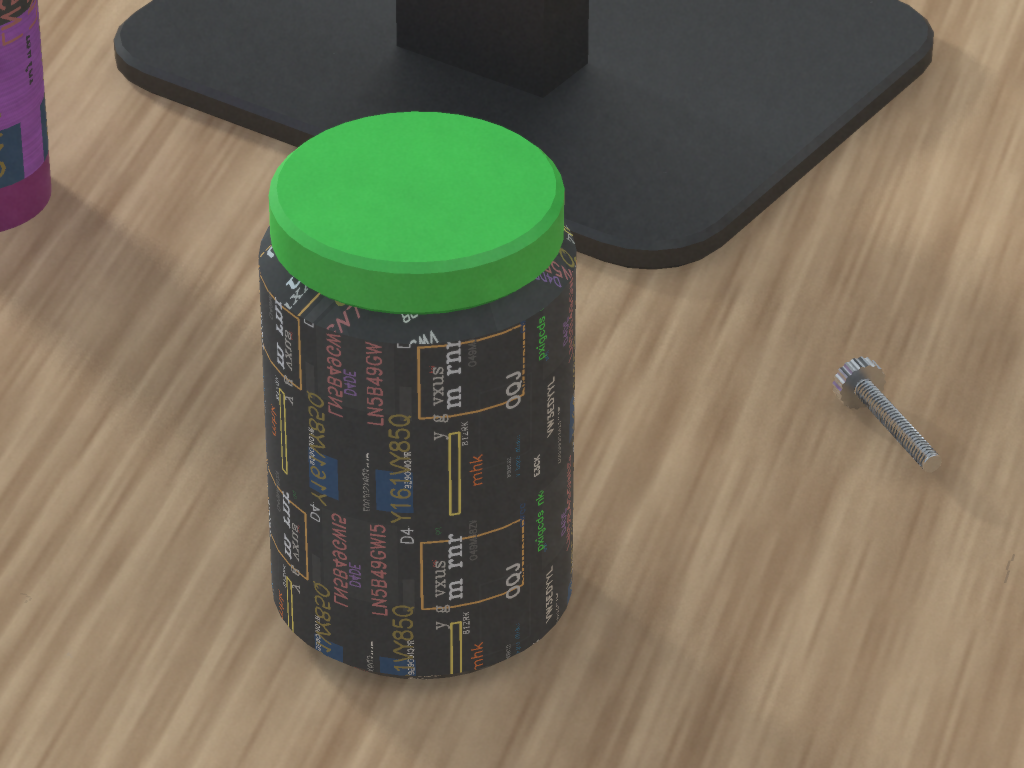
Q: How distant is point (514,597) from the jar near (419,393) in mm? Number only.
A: 73
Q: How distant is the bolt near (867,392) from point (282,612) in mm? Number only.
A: 184
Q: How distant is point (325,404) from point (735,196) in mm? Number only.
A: 250
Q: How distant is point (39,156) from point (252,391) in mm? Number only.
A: 116
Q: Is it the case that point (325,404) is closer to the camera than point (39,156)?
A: yes
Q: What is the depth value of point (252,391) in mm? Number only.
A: 1150
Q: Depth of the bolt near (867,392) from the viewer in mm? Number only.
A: 1134
